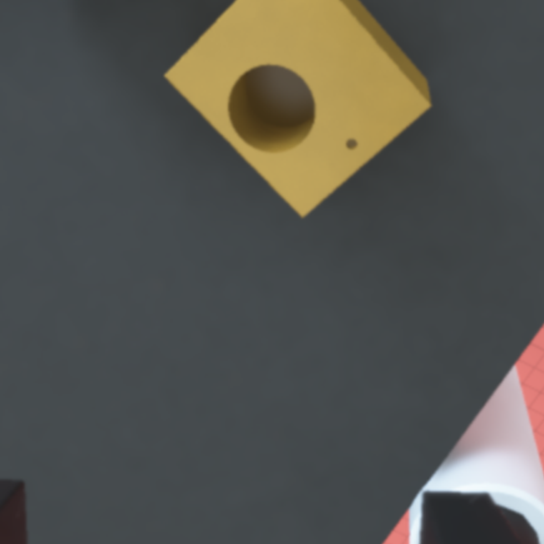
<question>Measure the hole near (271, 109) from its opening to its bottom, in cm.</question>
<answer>4.5</answer>
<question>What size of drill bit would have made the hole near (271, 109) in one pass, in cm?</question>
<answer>3.8</answer>
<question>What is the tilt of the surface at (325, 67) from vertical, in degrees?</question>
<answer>90</answer>
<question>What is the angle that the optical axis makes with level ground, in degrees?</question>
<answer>64</answer>
